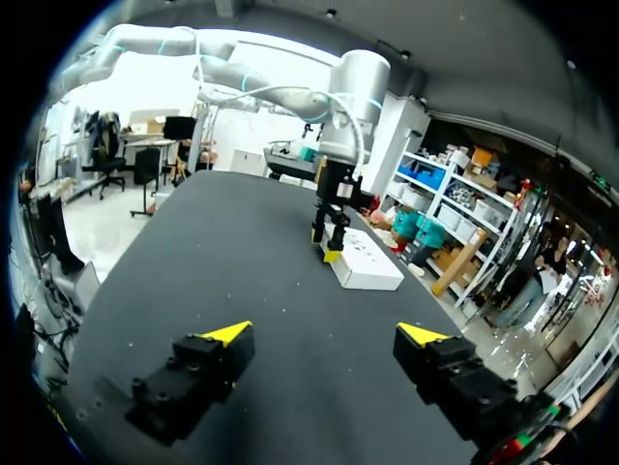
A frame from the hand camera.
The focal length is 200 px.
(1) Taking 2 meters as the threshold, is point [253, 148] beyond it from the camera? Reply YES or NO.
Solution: YES.
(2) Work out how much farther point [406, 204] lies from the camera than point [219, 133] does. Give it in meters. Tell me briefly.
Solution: Approximately 0.63 meters.
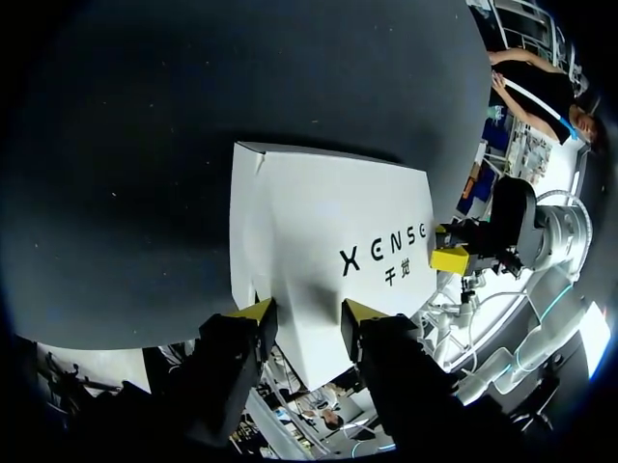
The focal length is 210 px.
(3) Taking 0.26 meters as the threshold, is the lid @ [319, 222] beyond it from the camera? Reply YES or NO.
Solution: NO.
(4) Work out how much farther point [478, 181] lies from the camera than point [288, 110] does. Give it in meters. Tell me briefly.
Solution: Approximately 2.91 meters.
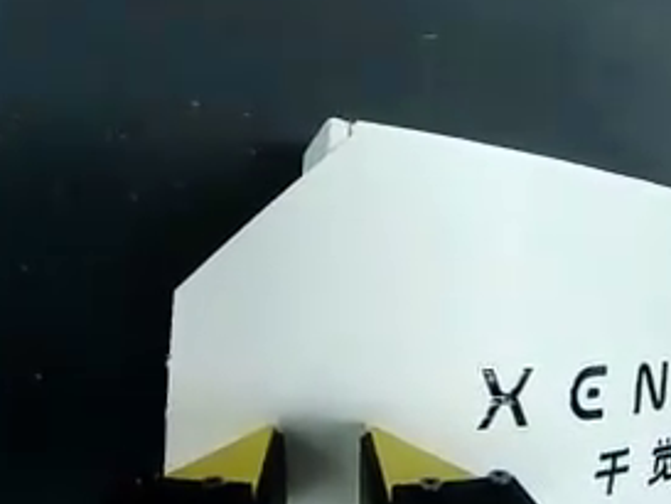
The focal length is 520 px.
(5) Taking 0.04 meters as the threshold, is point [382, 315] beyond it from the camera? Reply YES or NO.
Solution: YES.
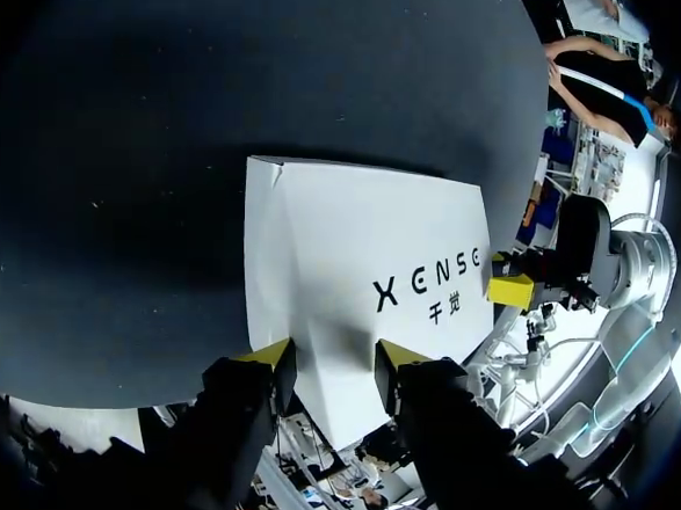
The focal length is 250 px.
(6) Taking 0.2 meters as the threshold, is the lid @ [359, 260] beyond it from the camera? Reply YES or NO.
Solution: NO.
